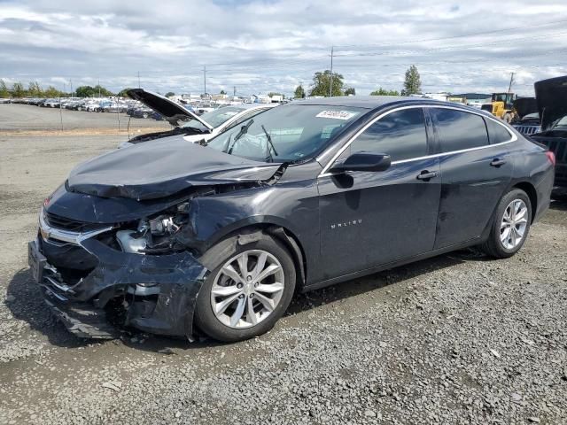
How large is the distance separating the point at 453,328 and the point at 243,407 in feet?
5.76

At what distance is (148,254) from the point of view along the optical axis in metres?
3.07

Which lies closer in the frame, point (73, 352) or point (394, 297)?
point (73, 352)

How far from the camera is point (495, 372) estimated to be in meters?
3.03

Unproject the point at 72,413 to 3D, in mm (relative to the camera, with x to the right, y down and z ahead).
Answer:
(-1119, 1063, 2578)

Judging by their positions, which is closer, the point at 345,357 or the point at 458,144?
the point at 345,357

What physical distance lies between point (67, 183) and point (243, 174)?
4.66 feet

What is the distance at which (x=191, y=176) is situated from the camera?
3.29m

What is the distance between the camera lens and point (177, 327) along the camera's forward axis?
3.05 metres

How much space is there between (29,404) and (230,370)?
1112mm

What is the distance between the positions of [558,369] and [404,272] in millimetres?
1765

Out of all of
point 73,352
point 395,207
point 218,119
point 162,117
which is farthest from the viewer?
point 218,119

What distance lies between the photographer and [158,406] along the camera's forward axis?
8.70 feet

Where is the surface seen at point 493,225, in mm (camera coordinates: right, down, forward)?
(2078, 127, 4809)

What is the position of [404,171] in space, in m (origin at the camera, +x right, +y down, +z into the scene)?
(0.99, -0.34, 3.97)

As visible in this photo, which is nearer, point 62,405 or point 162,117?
point 62,405

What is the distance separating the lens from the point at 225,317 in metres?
3.24

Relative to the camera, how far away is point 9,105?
71750 millimetres

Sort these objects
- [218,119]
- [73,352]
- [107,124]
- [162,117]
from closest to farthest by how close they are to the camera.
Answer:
[73,352] < [162,117] < [218,119] < [107,124]

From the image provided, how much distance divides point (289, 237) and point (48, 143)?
628 inches

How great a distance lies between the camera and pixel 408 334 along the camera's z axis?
138 inches

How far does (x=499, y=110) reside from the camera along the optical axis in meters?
35.6

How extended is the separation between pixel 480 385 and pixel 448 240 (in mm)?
1749
